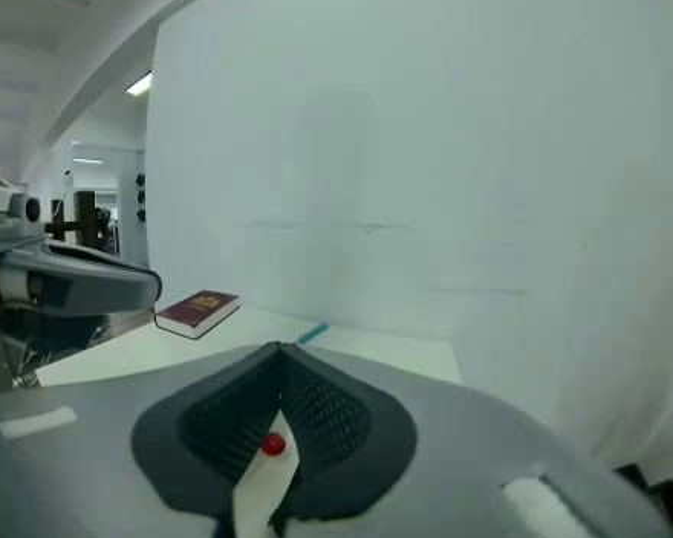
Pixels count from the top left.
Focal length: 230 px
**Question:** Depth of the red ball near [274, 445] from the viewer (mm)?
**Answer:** Approximately 246 mm.

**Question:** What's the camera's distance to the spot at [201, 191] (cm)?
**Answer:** Approximately 68.3 cm.

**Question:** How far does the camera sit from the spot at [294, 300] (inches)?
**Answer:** Approximately 26.9 in.

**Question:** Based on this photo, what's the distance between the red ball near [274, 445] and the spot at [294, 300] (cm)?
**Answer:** Approximately 45.8 cm.

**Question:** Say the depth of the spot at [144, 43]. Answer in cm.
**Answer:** Approximately 63.3 cm.

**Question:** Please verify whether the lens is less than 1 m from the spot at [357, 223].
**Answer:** Yes.

